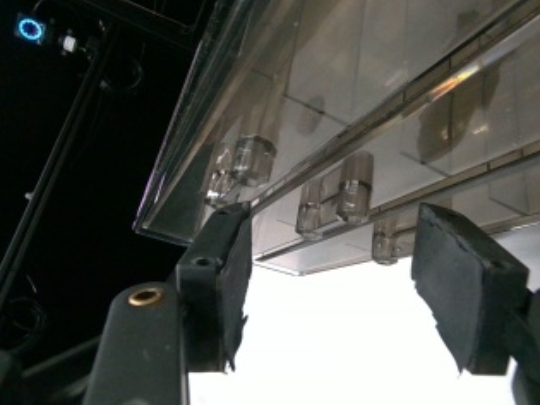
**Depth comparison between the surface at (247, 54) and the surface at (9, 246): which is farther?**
surface at (9, 246)

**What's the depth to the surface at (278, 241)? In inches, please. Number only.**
7.0

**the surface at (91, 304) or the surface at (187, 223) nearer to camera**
surface at (187, 223)

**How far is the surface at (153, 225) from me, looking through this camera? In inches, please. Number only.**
7.5

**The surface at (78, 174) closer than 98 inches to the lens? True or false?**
True.

